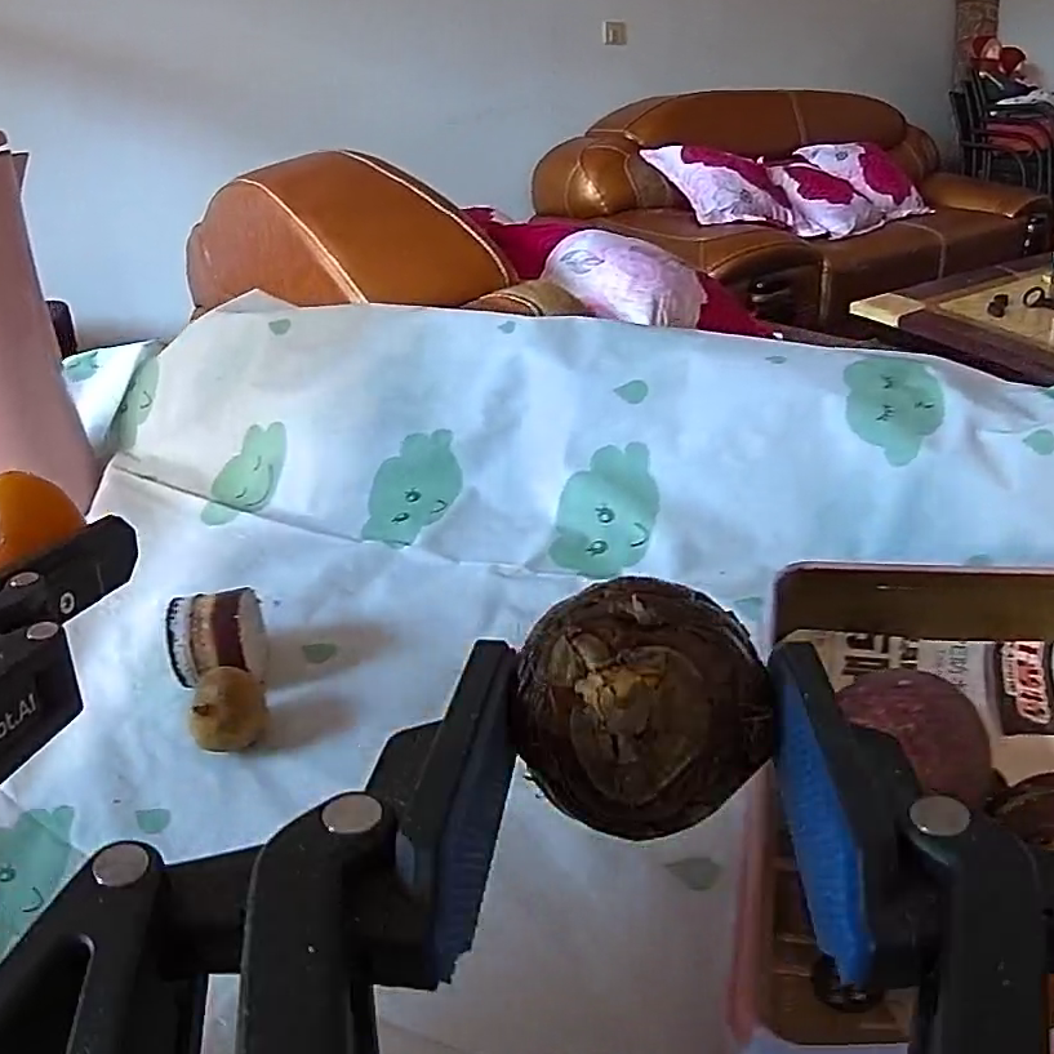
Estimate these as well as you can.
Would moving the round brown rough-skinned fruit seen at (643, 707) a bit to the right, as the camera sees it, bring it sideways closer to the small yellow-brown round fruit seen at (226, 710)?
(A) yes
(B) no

B

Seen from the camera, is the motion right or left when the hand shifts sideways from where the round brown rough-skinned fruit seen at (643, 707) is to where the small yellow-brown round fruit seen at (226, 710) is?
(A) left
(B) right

A

